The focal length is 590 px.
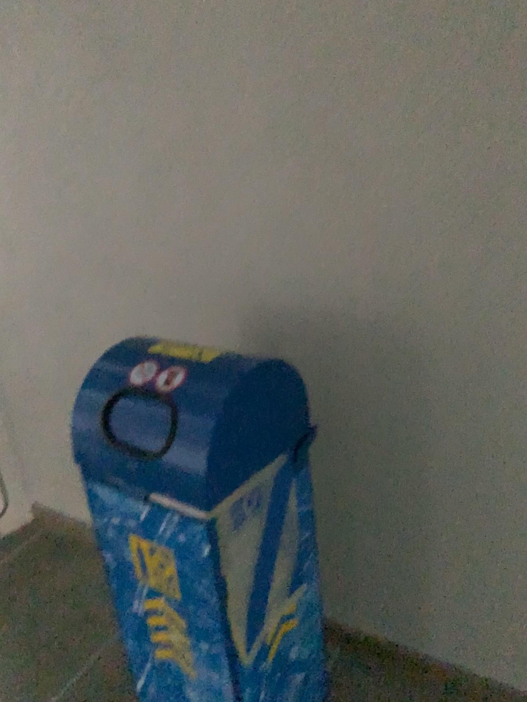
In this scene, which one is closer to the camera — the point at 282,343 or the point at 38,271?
the point at 282,343

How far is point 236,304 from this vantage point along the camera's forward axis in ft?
5.26

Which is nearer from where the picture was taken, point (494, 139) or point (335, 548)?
point (494, 139)

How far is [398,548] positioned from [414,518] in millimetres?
126

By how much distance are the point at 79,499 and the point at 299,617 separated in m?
1.23

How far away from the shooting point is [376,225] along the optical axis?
4.30ft

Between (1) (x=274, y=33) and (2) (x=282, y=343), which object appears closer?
(1) (x=274, y=33)

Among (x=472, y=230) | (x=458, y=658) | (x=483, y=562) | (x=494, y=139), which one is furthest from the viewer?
(x=458, y=658)

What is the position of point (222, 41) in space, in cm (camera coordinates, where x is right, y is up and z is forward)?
(-9, 68, 133)

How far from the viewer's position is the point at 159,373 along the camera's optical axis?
46.8 inches

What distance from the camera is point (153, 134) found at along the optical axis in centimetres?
153

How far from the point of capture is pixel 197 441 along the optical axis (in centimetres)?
107

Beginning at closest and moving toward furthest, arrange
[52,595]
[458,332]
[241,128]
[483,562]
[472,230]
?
[472,230]
[458,332]
[241,128]
[483,562]
[52,595]

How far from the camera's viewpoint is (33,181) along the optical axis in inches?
72.8

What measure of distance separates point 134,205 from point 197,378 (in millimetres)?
736

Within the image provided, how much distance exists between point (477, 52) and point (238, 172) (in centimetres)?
59

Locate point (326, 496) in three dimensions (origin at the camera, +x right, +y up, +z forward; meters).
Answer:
(0.18, -0.43, 1.65)

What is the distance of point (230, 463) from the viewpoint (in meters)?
1.12

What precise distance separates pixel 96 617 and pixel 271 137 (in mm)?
1658

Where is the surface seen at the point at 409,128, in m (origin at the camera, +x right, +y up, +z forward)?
(0.30, 0.43, 1.19)

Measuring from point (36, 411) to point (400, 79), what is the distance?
184 cm

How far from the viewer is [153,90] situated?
148 cm

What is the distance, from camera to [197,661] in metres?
1.29
